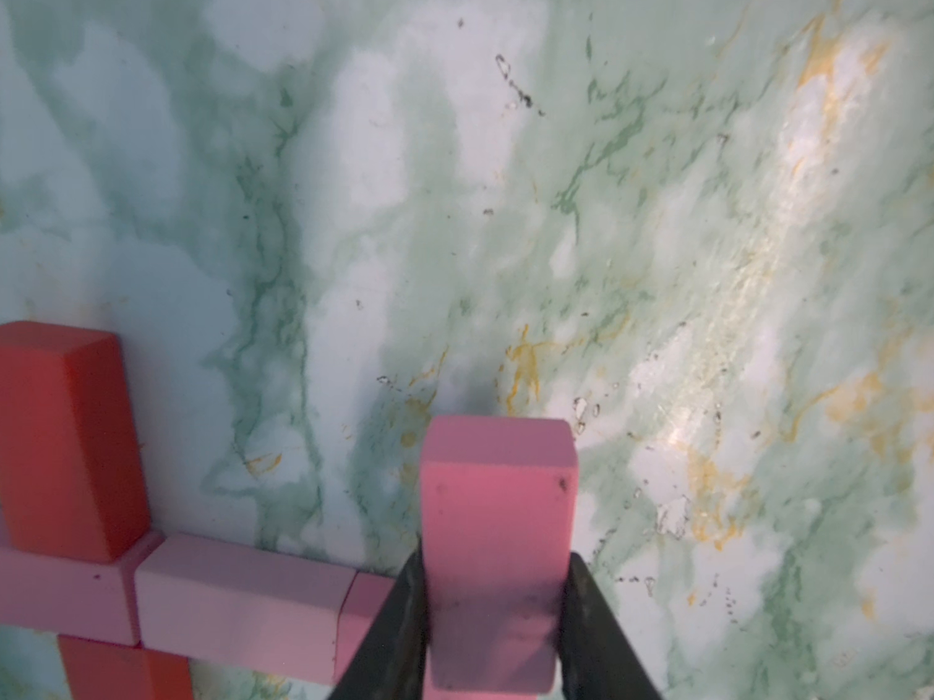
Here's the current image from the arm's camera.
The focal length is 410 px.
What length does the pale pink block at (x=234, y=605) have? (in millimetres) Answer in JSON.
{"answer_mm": 60}

